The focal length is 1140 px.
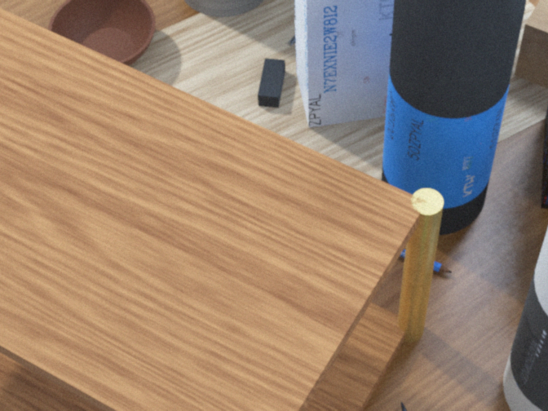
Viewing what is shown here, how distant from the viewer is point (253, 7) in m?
1.079

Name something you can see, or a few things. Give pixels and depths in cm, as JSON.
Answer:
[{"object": "bowl", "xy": [107, 27], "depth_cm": 106.8}, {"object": "block", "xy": [271, 82], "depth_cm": 101.0}]

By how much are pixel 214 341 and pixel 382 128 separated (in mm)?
367

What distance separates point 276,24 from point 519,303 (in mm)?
357

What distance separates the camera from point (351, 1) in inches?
34.45

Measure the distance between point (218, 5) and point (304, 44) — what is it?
165 millimetres

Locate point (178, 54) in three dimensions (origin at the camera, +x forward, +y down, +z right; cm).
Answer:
(105.2, -13.9, -8.7)

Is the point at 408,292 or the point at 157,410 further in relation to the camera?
the point at 408,292

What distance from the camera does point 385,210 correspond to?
734 millimetres

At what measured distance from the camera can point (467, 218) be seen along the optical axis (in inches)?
36.45

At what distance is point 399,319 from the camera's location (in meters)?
0.865

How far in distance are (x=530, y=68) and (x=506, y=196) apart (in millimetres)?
130

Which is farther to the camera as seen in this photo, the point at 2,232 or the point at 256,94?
the point at 256,94

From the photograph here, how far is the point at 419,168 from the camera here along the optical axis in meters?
0.862

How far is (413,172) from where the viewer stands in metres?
0.871

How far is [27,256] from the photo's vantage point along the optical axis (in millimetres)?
725

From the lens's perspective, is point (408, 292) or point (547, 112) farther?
point (547, 112)

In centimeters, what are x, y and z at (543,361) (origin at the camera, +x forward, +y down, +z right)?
(75.5, 10.4, 17.9)
